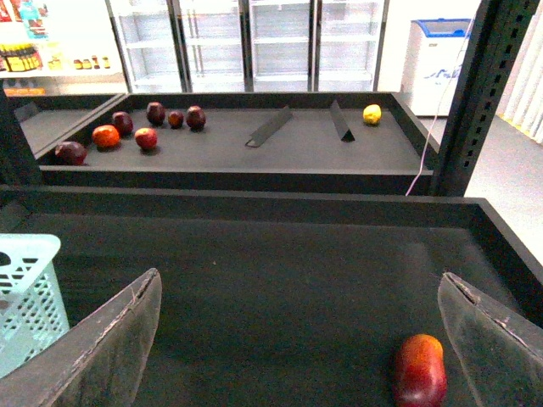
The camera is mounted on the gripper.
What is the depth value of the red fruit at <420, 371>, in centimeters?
44.6 cm
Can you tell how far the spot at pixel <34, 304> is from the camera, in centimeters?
44.6 cm
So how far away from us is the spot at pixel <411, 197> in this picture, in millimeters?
770 mm
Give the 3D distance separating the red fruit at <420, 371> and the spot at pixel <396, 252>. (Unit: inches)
11.9 in
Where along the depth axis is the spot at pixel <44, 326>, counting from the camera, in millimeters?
469 mm
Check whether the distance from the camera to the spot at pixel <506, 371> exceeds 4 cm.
yes
